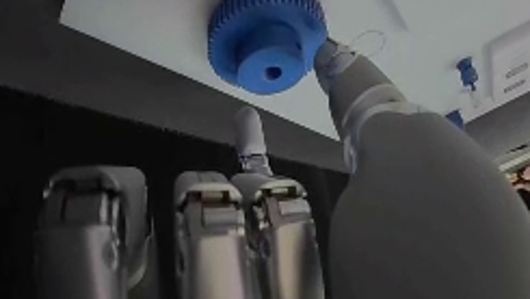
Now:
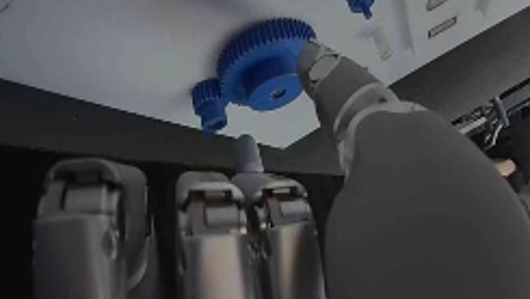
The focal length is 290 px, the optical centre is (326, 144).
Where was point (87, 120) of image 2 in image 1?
[279, 131]
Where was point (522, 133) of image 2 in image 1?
out of view
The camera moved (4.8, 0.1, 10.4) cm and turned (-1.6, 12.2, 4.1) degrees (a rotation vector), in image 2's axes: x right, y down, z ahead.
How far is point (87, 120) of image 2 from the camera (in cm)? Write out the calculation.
In image 1: (279, 131)
Lens distortion: too large to triangulate
Depth ≈ 14.0 cm
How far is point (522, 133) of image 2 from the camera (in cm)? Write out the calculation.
In image 1: out of view, so can't triangulate
Depth ≈ 142.0 cm
